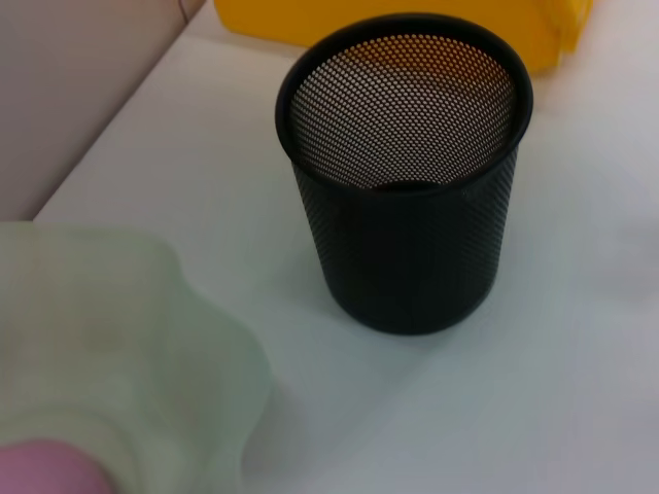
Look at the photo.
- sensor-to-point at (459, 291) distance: 0.247 m
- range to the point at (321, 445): 0.253 m
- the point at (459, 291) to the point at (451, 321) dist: 0.022 m
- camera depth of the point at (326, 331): 0.278 m
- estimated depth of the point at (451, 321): 0.265 m
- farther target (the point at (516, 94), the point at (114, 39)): the point at (114, 39)
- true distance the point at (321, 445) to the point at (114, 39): 0.253 m
